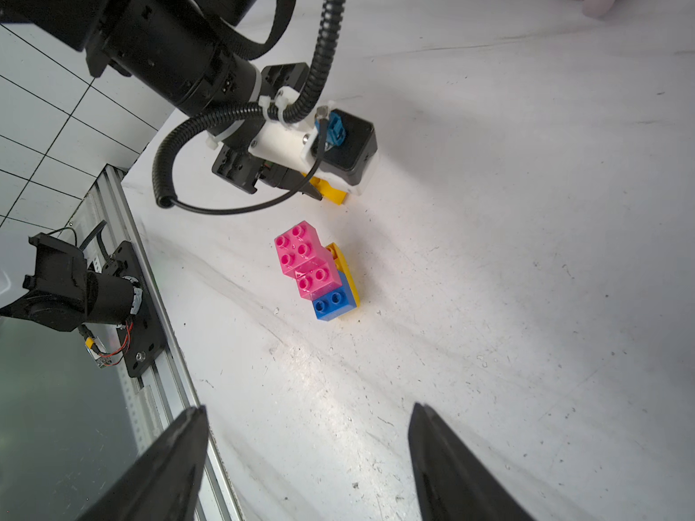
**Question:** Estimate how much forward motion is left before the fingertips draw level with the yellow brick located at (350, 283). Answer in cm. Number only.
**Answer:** 17.6

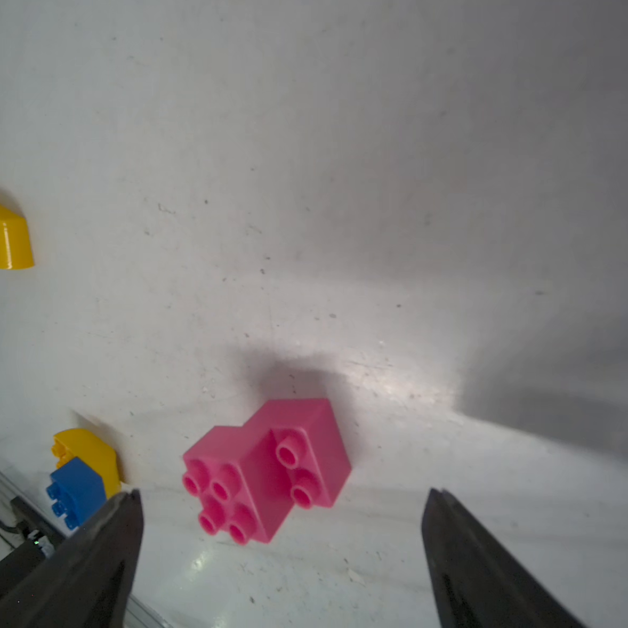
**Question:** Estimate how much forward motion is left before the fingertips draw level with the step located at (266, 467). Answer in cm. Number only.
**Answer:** 2.9

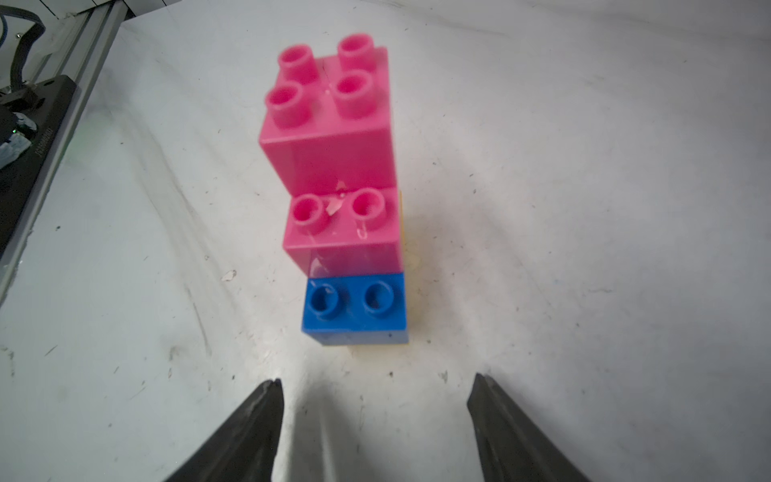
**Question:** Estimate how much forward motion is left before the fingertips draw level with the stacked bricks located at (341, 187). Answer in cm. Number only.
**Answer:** 1.4

